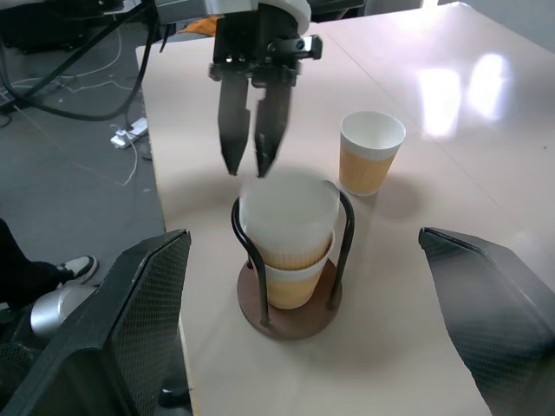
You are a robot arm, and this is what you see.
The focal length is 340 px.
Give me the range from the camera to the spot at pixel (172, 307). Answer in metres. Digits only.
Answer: 0.085
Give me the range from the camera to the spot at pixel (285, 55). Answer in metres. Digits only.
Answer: 0.218
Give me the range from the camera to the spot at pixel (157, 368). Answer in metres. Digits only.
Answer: 0.073
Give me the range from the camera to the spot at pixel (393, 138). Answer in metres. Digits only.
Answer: 0.384
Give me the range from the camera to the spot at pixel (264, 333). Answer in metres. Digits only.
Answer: 0.315
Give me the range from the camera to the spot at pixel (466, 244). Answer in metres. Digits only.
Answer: 0.081
